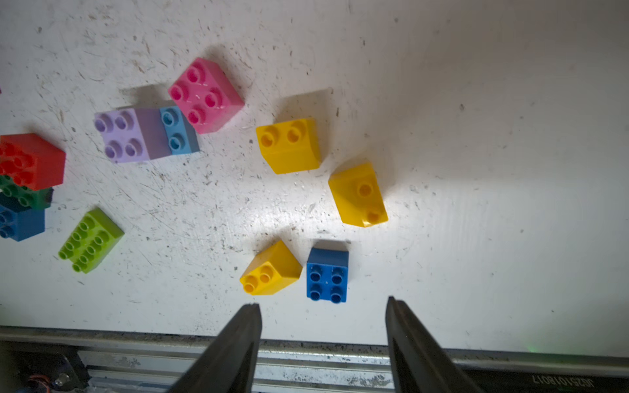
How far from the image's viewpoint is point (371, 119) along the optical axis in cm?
14.9

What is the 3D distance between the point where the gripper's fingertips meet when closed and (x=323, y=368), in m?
0.17

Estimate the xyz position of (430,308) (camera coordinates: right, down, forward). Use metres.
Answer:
(0.095, 0.092, 0.187)

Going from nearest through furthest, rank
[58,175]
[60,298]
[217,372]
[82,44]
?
1. [217,372]
2. [82,44]
3. [58,175]
4. [60,298]

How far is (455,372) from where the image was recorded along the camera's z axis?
0.06m

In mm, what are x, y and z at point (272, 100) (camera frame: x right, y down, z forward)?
(-32, -60, 153)

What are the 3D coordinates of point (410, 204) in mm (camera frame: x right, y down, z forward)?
(68, 8, 162)

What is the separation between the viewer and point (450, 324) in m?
0.19

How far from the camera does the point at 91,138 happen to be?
0.18m

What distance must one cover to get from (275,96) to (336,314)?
0.18m

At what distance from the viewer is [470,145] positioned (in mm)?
145

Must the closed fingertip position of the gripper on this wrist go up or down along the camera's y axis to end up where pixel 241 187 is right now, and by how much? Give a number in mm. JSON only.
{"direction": "up", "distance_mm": 54}

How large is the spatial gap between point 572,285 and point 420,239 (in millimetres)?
120

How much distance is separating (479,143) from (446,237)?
66 millimetres

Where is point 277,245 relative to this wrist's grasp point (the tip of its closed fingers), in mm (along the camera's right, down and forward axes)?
(-34, -10, 84)

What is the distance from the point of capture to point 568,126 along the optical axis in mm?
138

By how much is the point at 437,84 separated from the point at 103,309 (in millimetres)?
371

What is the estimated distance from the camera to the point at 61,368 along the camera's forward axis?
0.27m

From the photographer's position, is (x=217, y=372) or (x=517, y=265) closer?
(x=217, y=372)

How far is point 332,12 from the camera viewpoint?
0.442ft

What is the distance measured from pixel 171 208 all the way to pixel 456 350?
27.9 centimetres

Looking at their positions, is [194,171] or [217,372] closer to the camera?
[217,372]

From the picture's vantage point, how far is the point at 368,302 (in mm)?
193

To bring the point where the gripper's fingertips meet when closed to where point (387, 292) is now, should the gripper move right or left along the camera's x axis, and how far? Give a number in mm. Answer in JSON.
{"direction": "right", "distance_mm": 58}

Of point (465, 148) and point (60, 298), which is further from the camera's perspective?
point (60, 298)

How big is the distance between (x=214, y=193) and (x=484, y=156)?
0.660ft

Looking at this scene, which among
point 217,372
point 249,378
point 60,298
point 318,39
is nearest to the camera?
point 217,372
